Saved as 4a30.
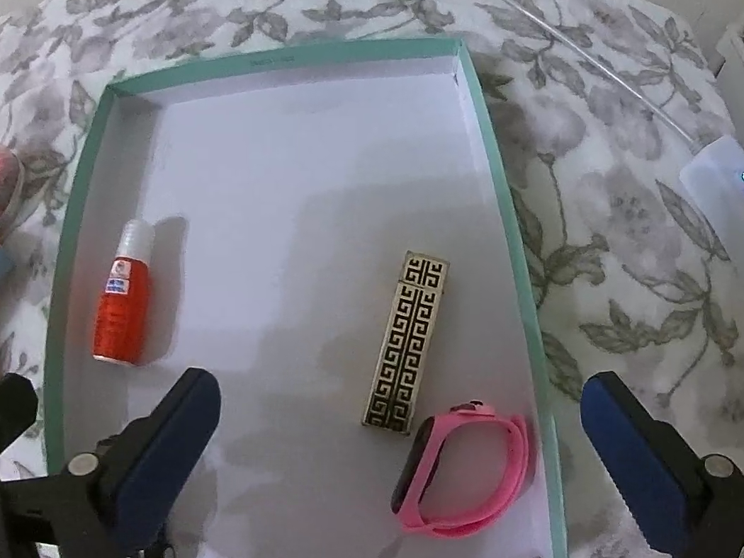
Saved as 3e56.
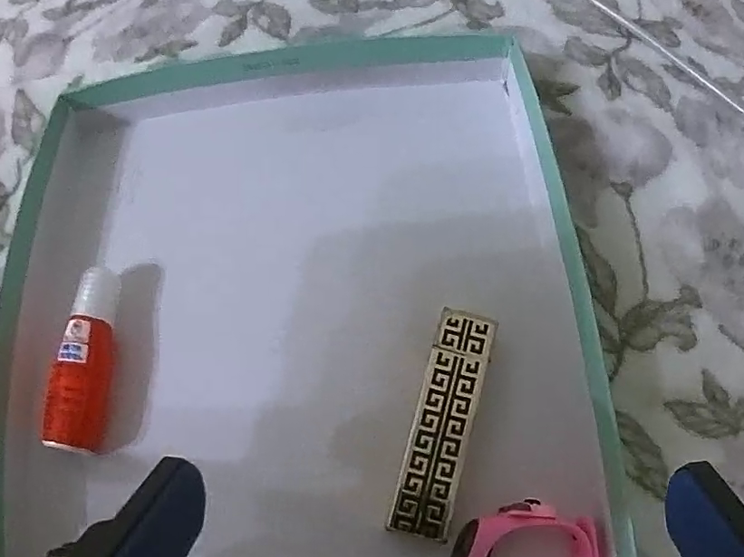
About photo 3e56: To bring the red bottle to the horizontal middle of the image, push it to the right.
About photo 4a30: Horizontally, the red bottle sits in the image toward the left.
